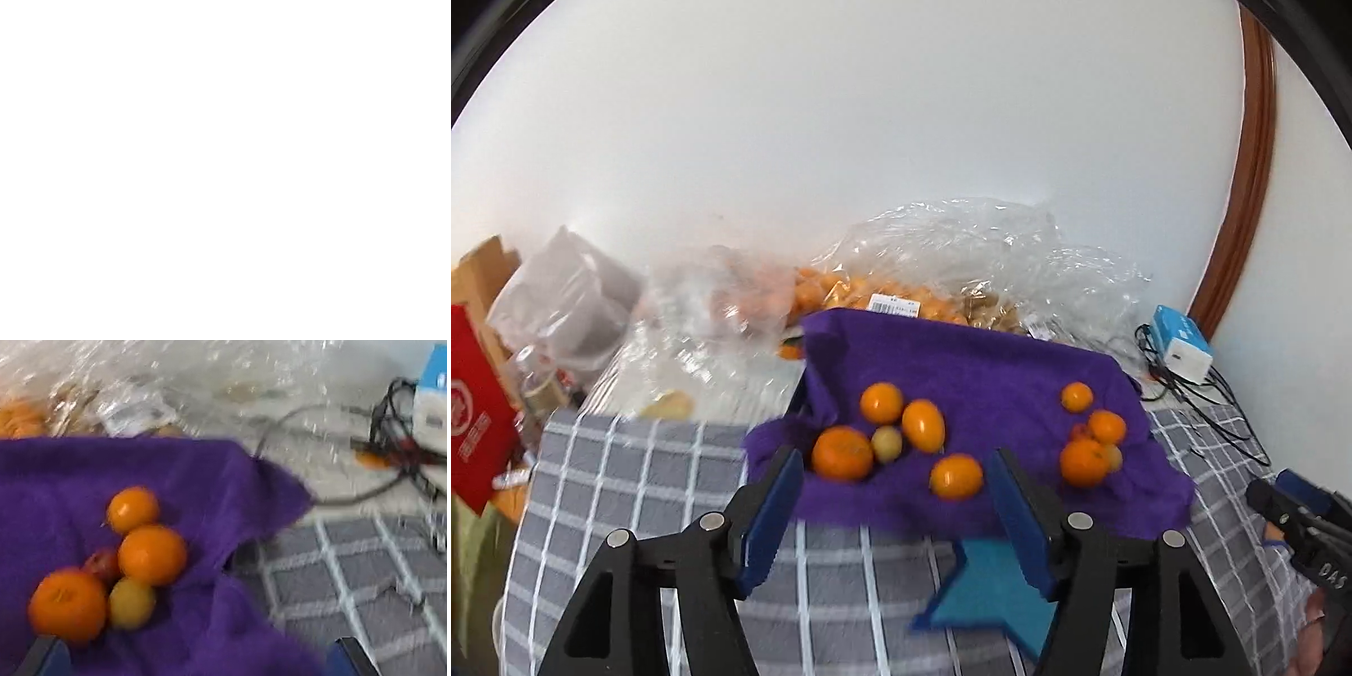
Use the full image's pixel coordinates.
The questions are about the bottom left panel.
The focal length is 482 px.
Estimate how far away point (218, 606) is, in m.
0.24
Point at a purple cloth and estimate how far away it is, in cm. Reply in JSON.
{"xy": [48, 490], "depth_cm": 36.7}
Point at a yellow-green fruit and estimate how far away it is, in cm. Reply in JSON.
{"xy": [132, 603], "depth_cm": 25.9}
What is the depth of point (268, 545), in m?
0.32
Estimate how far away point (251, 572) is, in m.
0.30
